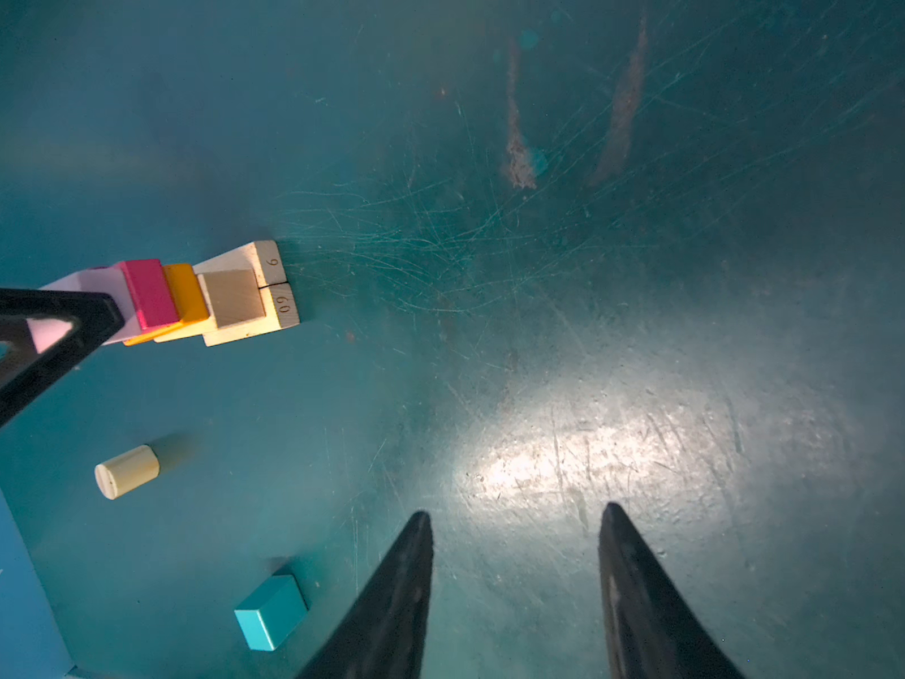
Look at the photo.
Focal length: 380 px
If the gripper's fingertips can travel only 0.2 m, is the tan cylinder out of reach? Yes or no?

yes

Compared to the tan cylinder, is the teal cube located at (271, 611) more to the left or to the right in this photo?

right

Can you tell me whether moving the gripper 0.05 m forward would leave its fingertips short of the teal cube located at (271, 611)? Yes or no?

yes

If the tan cylinder were slid to the teal cube located at (271, 611), which way would it move in the image, down or up?

down

